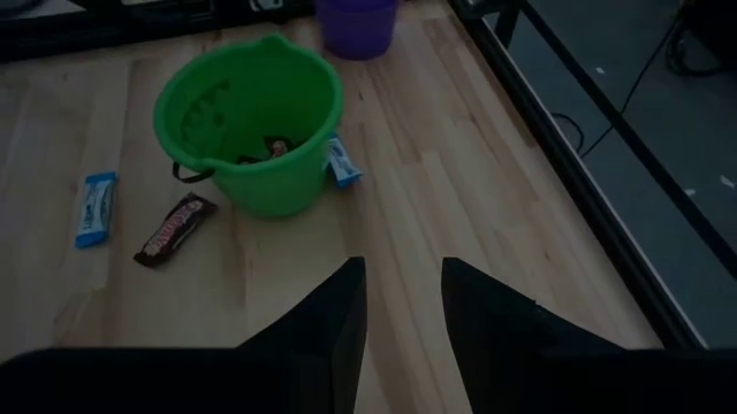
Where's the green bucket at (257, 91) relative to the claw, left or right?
Left, judging by the image.
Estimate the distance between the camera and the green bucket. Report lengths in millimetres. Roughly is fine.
It's roughly 410 millimetres from the lens.
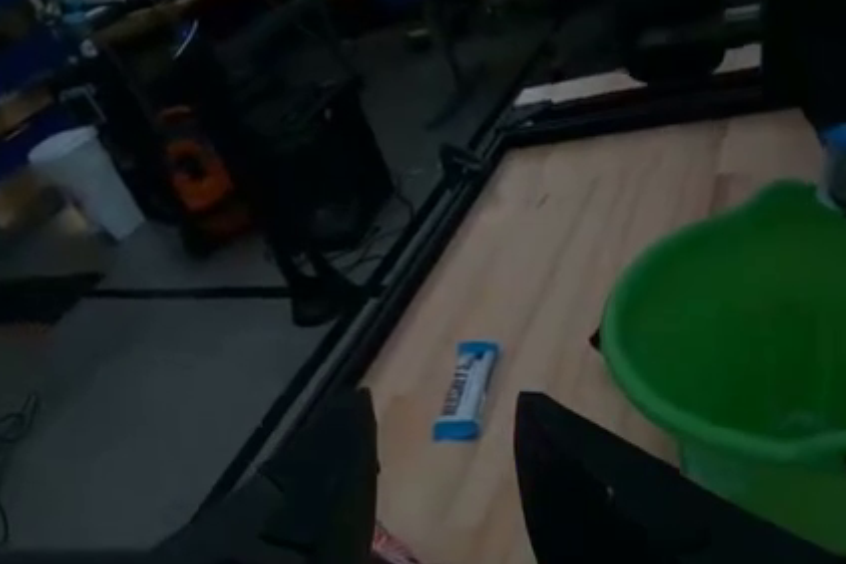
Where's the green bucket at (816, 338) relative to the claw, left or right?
Right, judging by the image.
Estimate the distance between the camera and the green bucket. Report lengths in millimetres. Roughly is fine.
It's roughly 331 millimetres from the lens.
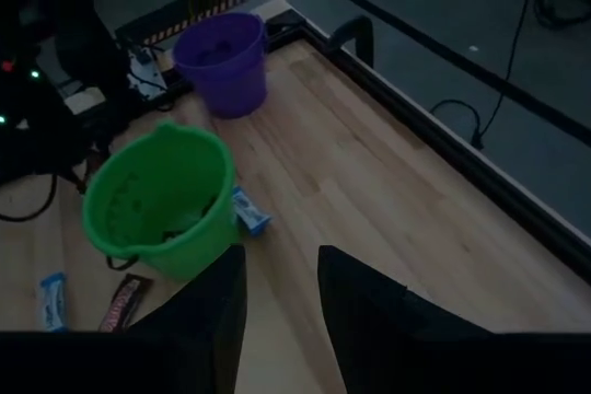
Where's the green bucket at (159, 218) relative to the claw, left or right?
Left, judging by the image.
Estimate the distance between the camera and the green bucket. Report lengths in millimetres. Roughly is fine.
It's roughly 464 millimetres from the lens.
